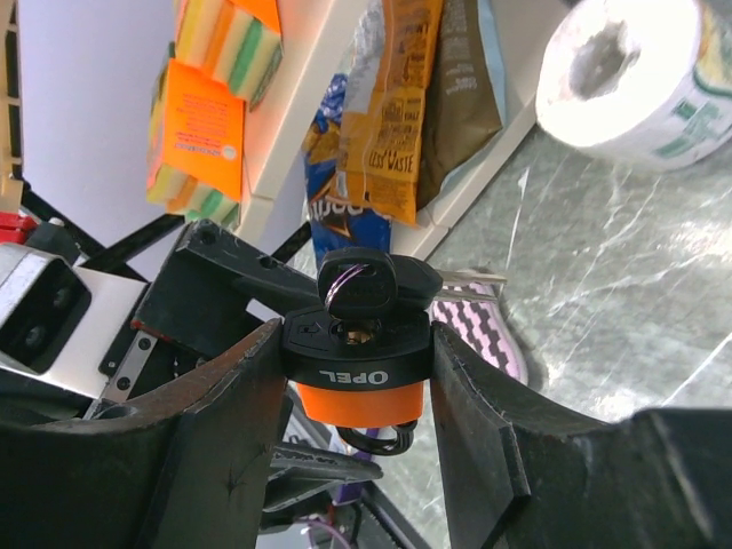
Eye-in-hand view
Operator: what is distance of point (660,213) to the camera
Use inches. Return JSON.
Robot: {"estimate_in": 12.9}
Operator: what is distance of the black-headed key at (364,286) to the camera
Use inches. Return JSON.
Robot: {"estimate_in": 5.2}
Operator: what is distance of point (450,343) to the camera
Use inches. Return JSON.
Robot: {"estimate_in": 4.5}
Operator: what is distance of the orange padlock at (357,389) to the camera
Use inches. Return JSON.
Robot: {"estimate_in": 5.4}
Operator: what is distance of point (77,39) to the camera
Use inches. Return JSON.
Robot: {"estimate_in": 25.9}
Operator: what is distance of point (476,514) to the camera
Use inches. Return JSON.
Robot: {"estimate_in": 3.0}
